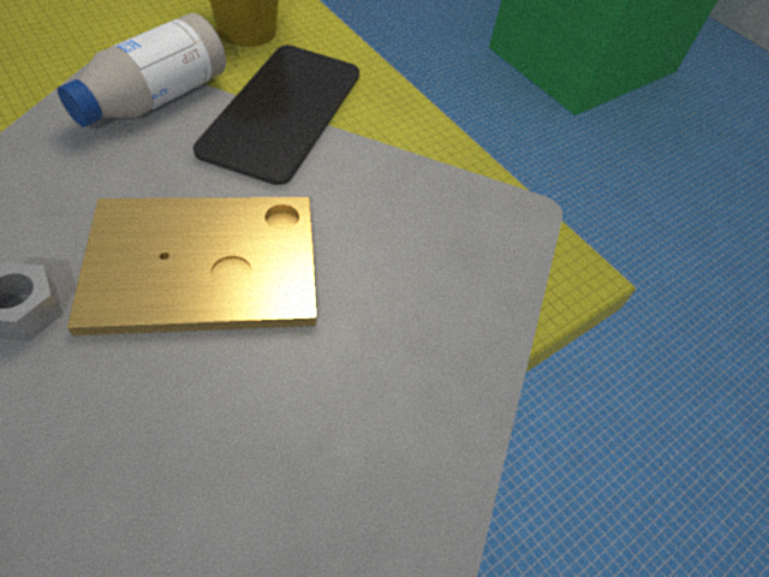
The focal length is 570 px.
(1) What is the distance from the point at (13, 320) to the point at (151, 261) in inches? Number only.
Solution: 3
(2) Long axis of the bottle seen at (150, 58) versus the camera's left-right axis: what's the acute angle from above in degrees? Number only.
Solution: 51
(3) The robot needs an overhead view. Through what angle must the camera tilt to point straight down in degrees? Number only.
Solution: 37
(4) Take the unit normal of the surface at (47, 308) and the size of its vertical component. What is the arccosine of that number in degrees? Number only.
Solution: 90
